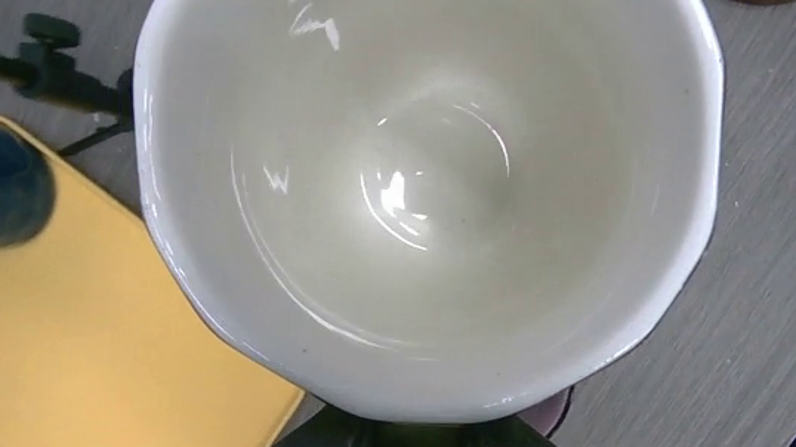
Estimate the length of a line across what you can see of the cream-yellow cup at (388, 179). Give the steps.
Physical span ~ 8.1 cm
Edge pixels: (139, 179), (716, 179)
Span in pixels = 716 - 139 = 577 px
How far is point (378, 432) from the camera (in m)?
0.10
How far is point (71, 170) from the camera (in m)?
0.43
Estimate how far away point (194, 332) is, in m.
0.44
